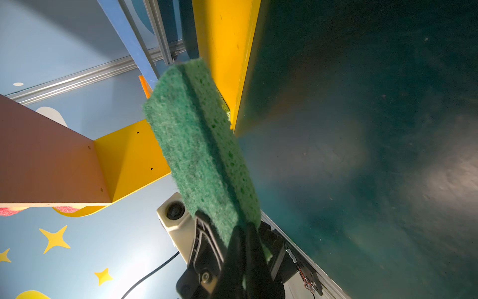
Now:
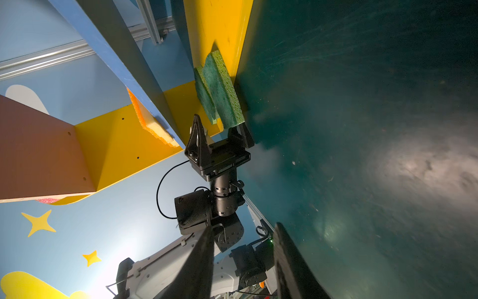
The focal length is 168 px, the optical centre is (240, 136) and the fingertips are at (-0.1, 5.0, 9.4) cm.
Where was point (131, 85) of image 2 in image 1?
[154, 86]
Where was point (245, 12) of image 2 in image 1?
[252, 18]
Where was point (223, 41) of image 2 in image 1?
[232, 49]
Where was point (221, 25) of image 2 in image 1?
[231, 34]
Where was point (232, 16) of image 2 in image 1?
[241, 23]
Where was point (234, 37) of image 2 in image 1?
[243, 42]
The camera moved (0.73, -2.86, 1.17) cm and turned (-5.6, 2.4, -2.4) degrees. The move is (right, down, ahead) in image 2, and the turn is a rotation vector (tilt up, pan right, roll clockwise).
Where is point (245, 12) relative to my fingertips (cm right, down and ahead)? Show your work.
In image 1: (252, 18)
Lens distortion: small
Corrected for the turn = (252, 18) rotated by (5.6, -2.4, 2.4) degrees = (251, -7)
Shift in y = -7 - 12 = -19 px
Pixels from centre = -7 - 136 = -143 px
Depth = (focal length * move down - pixels from centre * move ahead) / shift = (168 * (-2.86) - (-143) * 1.17) / (-19) = (-480.48 - (-167.31)) / (-19) = -313.17 / (-19) = 16.5 cm
Right of the camera: about 0.5 cm
Down from the camera: about -11.4 cm
From the fingertips = (right, down, depth) - fingertips = (0.5, -11.4, 16.5) - (-0.1, 5.0, 9.4) = (0.6, -16.4, 7.1) cm
Between the fingers? no
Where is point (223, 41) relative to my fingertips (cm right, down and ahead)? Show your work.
In image 1: (232, 49)
Lens distortion: small
Corrected for the turn = (232, 49) rotated by (5.6, -2.4, 2.4) degrees = (228, 26)
Shift in y = 26 - 41 = -15 px
Pixels from centre = 26 - 136 = -110 px
Depth = (focal length * move down - pixels from centre * move ahead) / shift = (168 * (-2.86) - (-110) * 1.17) / (-15) = (-480.48 - (-128.7)) / (-15) = -351.78 / (-15) = 23.5 cm
Right of the camera: about -2.4 cm
Down from the camera: about -12.4 cm
From the fingertips = (right, down, depth) - fingertips = (-2.4, -12.4, 23.5) - (-0.1, 5.0, 9.4) = (-2.3, -17.4, 14.1) cm
Between the fingers? no
